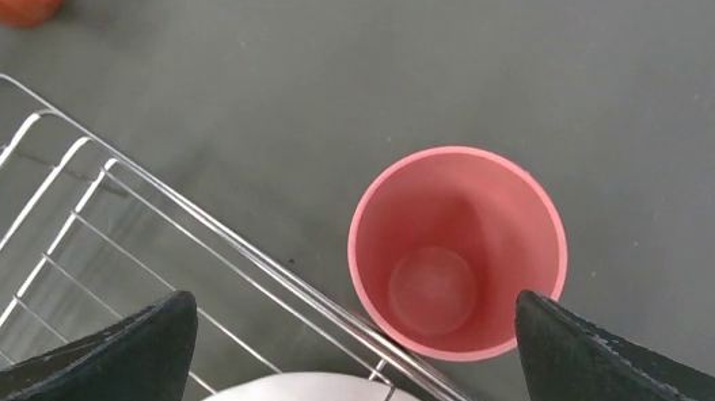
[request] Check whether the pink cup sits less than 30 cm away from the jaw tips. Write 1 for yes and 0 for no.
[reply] 1
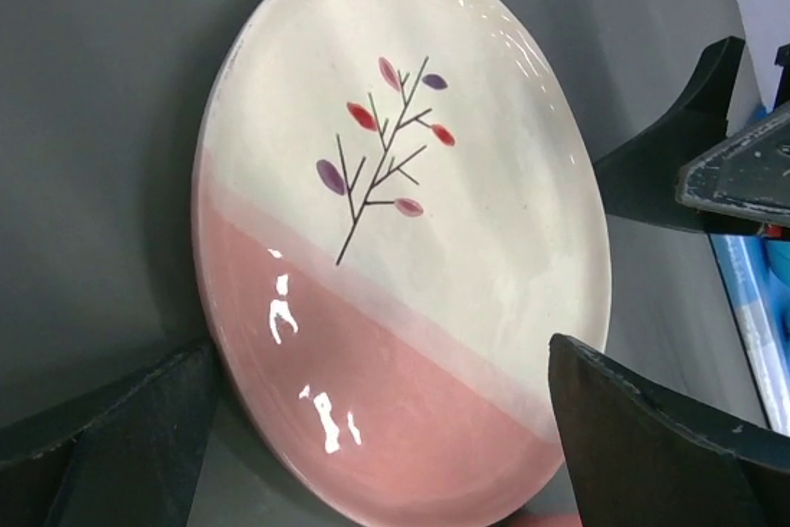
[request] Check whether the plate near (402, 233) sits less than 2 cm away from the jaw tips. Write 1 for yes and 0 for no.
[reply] 0
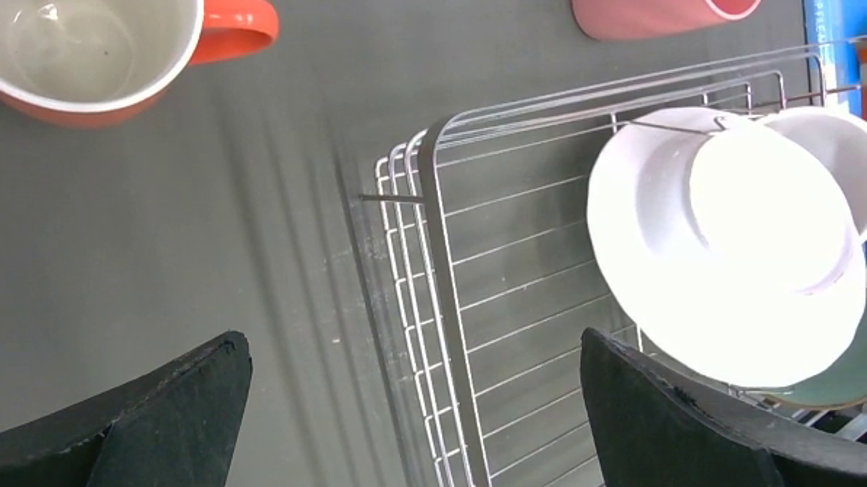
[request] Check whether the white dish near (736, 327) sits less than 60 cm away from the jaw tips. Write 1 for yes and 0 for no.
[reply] 1
